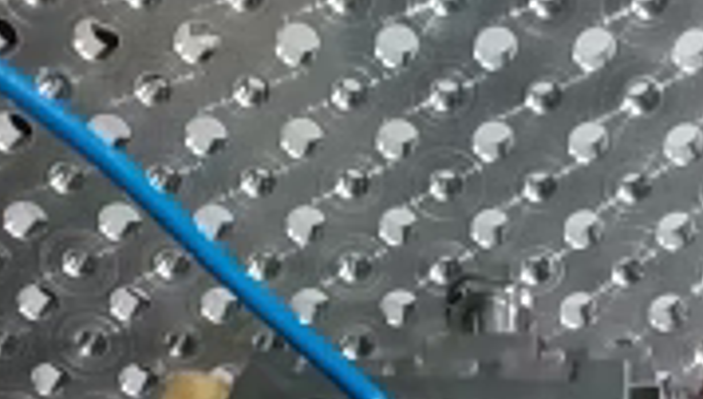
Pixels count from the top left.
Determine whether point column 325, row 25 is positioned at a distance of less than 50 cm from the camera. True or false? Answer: true
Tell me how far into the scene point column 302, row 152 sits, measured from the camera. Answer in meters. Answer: approximately 0.252 m
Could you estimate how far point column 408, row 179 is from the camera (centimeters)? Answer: approximately 25.1 cm
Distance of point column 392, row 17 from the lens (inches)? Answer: approximately 9.4 in
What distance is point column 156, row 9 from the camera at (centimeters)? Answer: approximately 24.2 cm
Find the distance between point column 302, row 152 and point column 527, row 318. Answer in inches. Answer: approximately 2.4 in
